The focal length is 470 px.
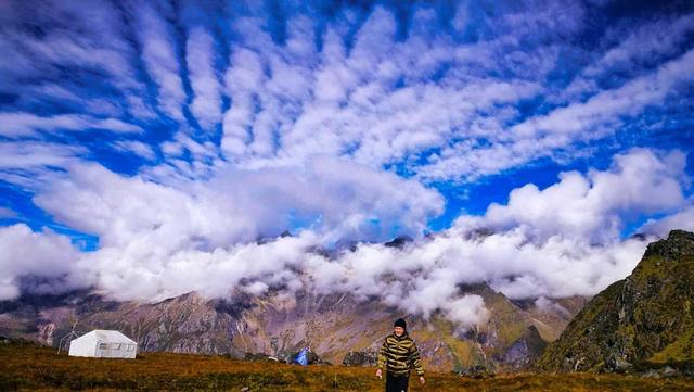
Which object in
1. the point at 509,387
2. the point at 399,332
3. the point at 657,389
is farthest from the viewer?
the point at 509,387

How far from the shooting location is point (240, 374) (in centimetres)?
4697

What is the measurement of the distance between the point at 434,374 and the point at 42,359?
47577 mm

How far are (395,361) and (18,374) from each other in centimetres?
3298

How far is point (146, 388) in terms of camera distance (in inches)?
1391

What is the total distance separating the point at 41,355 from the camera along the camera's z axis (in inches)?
2532

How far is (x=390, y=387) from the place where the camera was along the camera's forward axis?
21.1 metres

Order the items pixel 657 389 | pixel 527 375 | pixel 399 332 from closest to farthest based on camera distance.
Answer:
pixel 399 332
pixel 657 389
pixel 527 375

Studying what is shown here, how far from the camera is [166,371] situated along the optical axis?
49.6 metres

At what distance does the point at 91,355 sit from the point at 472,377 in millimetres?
59340

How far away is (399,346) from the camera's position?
20609 mm

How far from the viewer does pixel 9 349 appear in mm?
68938

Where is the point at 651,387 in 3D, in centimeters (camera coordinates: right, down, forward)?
(2186, 1372, 3394)

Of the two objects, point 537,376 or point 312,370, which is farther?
point 312,370

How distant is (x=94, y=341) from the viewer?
77375mm

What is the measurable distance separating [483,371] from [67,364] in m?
52.9

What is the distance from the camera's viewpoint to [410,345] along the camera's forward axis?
20.5 metres

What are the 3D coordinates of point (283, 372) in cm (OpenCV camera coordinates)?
(-661, 1841, 4919)

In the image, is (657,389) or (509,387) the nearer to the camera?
(657,389)

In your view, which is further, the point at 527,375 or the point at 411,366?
the point at 527,375

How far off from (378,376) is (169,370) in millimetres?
39367

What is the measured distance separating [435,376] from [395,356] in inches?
1512

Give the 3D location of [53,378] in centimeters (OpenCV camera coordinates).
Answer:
(-2320, 1441, 3734)
